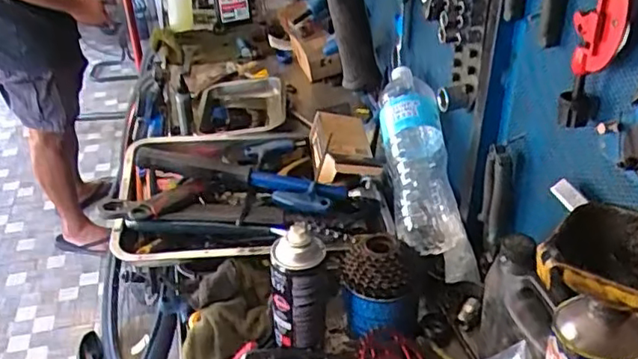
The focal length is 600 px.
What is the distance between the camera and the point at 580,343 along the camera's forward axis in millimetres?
493

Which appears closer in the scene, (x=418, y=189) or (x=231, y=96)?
(x=418, y=189)

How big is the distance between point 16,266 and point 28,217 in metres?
0.288

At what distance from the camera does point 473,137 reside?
0.844 meters

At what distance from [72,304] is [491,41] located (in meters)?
1.876

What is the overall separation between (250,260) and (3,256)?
1.899 m

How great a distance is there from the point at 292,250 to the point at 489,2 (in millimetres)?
382

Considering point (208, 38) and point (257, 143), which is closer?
point (257, 143)

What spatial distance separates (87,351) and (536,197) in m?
1.664

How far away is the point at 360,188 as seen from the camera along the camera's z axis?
0.899m

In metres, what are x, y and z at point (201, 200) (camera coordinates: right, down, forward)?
(-0.175, 0.032, 0.894)

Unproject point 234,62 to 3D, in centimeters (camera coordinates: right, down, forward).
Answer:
(-22.4, -31.0, 159.8)

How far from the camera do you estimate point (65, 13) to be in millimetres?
1761

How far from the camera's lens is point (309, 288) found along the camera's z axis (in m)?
0.698

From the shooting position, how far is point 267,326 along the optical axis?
2.511 feet

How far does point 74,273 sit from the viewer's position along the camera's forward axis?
2.207 m

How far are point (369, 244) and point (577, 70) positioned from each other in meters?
0.330

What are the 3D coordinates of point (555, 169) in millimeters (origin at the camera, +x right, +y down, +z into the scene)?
(257, -11, 666)

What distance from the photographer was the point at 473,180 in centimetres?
83.7

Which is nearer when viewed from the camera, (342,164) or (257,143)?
(342,164)

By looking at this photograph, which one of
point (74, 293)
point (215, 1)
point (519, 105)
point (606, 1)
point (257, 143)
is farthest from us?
point (74, 293)

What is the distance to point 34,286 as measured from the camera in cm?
220.1

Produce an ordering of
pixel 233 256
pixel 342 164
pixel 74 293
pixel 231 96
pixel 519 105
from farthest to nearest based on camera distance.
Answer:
pixel 74 293
pixel 231 96
pixel 342 164
pixel 233 256
pixel 519 105
